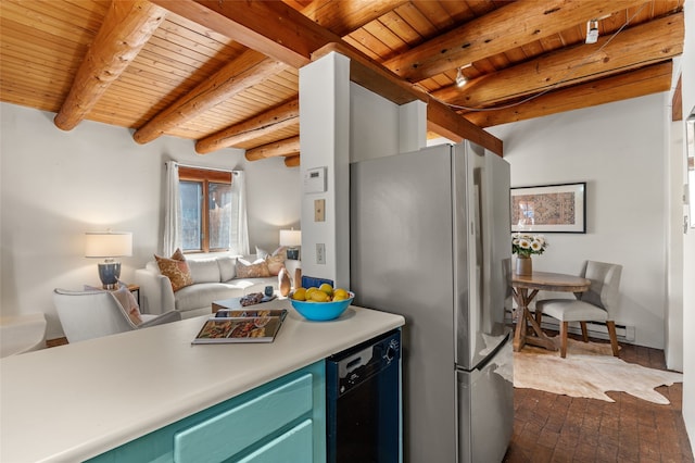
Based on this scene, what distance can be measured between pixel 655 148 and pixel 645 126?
243 millimetres

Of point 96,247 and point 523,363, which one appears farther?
point 96,247

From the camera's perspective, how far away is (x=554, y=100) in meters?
3.72

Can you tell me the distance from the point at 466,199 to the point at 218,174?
16.2 feet

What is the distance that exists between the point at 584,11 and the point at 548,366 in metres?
2.69

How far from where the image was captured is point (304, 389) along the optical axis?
105 centimetres

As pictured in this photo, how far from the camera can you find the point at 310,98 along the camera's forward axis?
1.93 meters

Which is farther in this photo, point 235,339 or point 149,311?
point 149,311

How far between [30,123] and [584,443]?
5699 mm

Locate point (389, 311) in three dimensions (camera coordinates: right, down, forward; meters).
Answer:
(0.20, 0.39, 1.65)

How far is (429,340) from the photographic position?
4.95 feet

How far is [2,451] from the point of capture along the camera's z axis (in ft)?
1.99

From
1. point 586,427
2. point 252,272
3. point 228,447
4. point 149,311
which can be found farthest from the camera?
point 252,272

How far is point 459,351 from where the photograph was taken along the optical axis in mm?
1418

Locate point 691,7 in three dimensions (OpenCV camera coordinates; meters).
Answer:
(1.78, -1.16, 1.76)

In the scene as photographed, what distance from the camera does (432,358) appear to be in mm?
1495

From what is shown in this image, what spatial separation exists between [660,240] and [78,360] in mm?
4621

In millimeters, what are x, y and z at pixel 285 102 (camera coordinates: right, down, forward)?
(-686, -1414, 3730)

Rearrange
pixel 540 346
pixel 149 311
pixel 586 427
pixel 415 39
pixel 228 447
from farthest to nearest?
pixel 149 311 → pixel 540 346 → pixel 415 39 → pixel 586 427 → pixel 228 447

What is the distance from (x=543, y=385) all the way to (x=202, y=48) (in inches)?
146

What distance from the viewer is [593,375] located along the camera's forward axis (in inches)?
110

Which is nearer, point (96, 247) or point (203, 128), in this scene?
point (96, 247)

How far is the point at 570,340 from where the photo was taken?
361 centimetres
